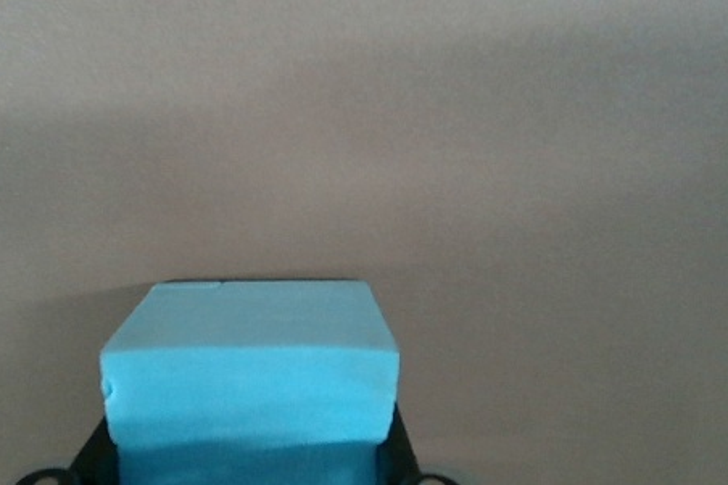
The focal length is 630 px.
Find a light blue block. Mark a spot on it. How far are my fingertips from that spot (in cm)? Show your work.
Where the fingertips would meet: at (255, 447), depth ≈ 16.4 cm
Light blue block: at (252, 390), depth ≈ 12.4 cm
Ahead = object depth − fingertip depth = 12.4 − 16.4 = -4.0 cm
Right of the fingertips ≈ 0.2 cm
Down from the fingertips ≈ -2.7 cm
Total distance = √(ahead² + right² + down²) = √((-4.0)² + 0.2² + (-2.7)²) = 4.8 cm
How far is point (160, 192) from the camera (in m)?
0.172
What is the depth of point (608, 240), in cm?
18.2
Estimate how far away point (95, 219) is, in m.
0.174
